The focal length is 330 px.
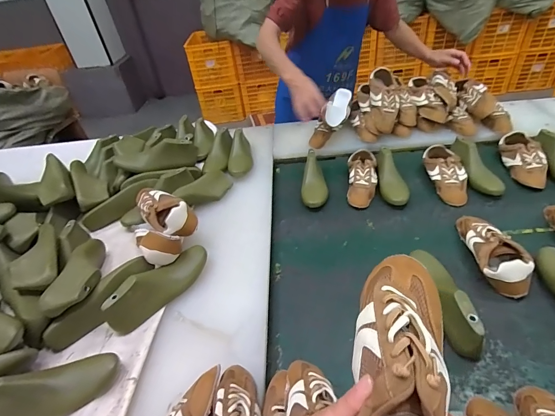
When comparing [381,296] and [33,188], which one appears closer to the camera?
[381,296]

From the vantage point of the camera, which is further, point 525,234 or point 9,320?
point 525,234

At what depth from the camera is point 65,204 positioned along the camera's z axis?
0.956m

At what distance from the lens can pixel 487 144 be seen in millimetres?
1164

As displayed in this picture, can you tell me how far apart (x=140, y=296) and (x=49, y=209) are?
48.0 centimetres

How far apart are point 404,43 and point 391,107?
0.403m

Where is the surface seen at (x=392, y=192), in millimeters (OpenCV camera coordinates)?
(334, -45, 952)

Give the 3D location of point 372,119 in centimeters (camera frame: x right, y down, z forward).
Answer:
(33.7, -31.3, 116.4)

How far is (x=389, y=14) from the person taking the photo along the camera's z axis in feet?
4.304

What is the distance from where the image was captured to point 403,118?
3.844 feet

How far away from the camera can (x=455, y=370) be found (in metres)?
0.612

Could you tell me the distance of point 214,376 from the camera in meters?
0.542

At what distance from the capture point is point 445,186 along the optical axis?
0.963 m

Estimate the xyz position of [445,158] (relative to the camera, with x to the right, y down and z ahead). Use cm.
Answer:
(52.7, -15.6, 103.2)

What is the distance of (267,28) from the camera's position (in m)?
1.102

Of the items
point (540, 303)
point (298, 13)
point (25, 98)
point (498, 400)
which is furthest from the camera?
point (25, 98)

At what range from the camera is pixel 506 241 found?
0.740 meters

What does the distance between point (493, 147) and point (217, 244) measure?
0.999m

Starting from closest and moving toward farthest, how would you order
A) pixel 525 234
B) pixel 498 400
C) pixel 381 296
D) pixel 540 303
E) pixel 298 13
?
pixel 381 296
pixel 498 400
pixel 540 303
pixel 525 234
pixel 298 13

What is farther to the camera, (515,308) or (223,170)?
(223,170)

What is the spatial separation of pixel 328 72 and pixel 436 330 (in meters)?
1.225

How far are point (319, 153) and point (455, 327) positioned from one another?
743 millimetres

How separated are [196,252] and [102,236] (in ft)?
1.077
